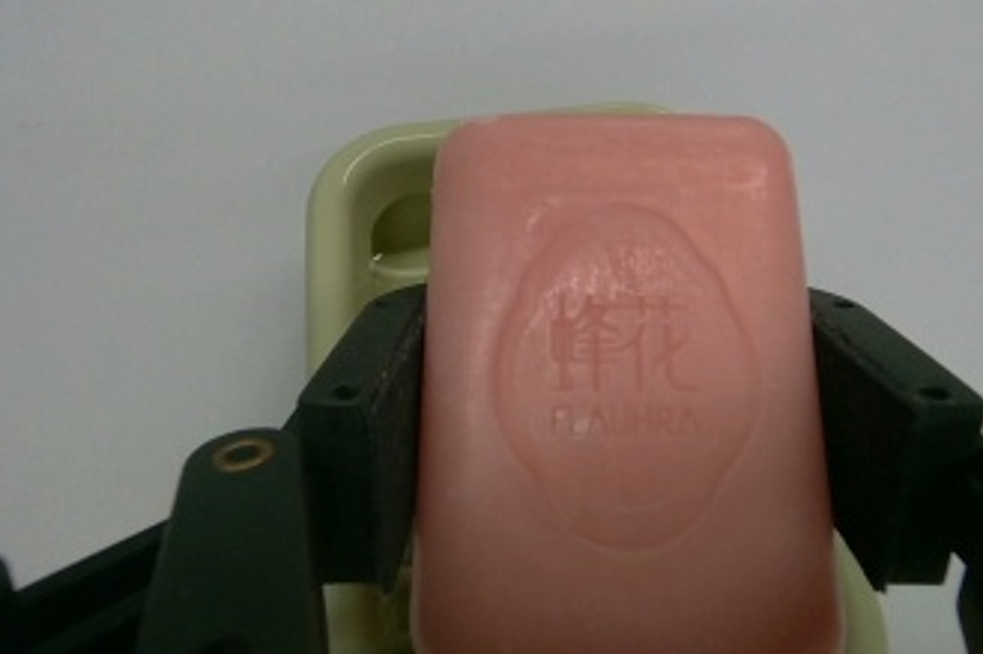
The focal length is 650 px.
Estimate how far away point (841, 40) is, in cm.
19.3
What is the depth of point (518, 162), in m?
0.085
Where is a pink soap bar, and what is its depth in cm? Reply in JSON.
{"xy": [622, 521], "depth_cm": 7.4}
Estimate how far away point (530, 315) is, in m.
0.080
